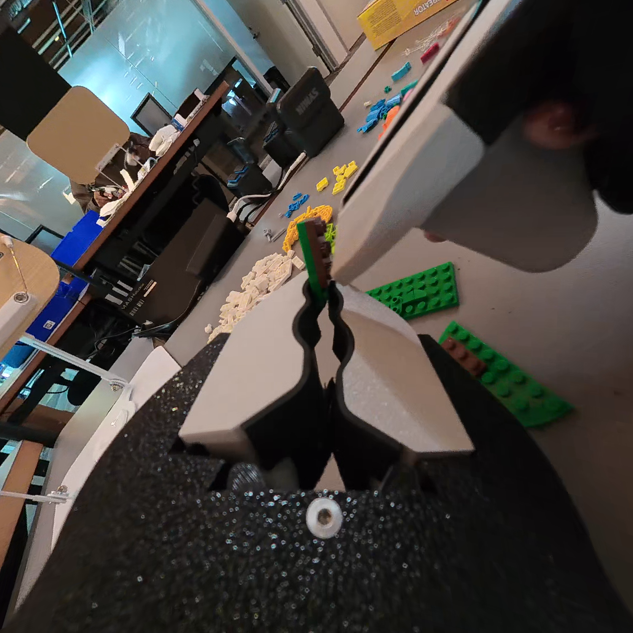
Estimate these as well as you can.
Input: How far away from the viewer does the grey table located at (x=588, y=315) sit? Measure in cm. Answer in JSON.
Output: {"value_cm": 12.9}
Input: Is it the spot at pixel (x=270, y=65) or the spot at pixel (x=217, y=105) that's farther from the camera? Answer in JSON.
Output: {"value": "spot at pixel (x=270, y=65)"}
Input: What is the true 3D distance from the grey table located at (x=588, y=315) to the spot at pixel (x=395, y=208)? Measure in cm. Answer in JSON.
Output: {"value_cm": 11.2}
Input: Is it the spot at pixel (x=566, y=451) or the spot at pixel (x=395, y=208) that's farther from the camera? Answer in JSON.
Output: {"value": "spot at pixel (x=566, y=451)"}
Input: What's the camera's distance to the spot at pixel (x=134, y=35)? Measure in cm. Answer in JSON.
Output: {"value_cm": 292.6}
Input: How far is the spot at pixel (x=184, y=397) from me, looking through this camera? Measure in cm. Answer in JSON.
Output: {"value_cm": 7.5}
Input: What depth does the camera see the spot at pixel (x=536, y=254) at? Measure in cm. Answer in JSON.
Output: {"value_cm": 8.4}
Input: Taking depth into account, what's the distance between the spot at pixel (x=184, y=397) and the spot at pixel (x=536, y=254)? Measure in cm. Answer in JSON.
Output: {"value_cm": 10.0}
